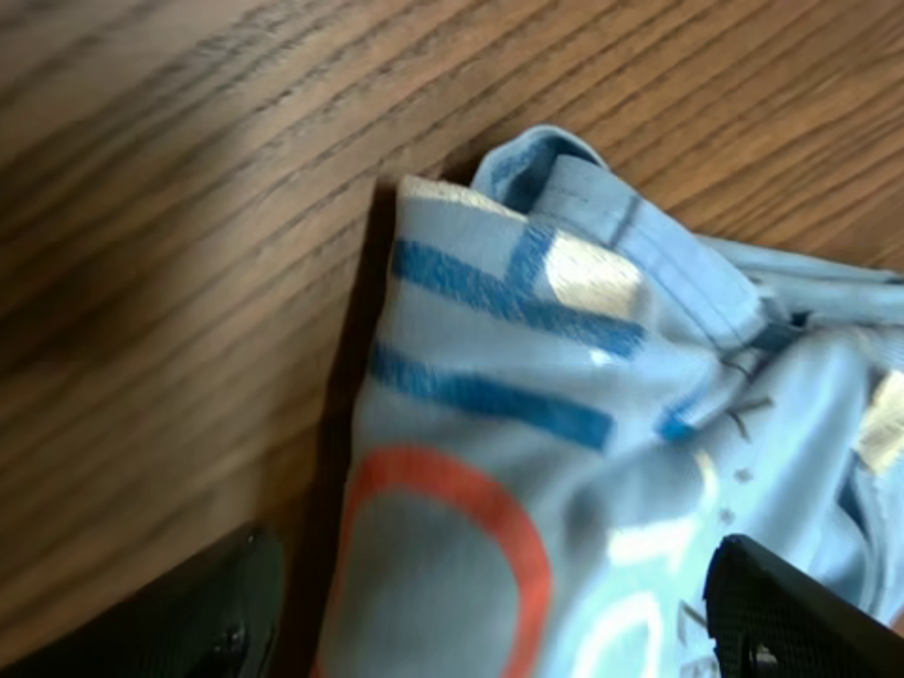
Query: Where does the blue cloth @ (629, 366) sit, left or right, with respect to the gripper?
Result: right
